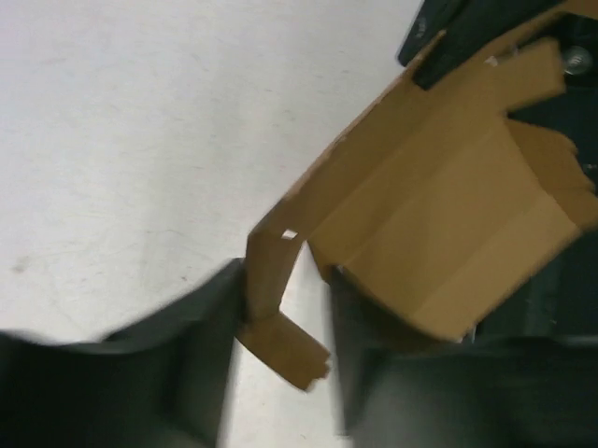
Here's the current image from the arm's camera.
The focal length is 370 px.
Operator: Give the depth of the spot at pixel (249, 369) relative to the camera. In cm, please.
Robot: 34.9
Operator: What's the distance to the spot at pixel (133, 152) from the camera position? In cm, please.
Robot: 37.1
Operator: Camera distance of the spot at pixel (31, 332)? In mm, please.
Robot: 358
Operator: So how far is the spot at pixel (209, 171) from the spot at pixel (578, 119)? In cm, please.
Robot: 36.1
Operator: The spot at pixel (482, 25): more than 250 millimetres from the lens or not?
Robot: no
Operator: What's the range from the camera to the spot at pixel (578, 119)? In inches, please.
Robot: 13.7
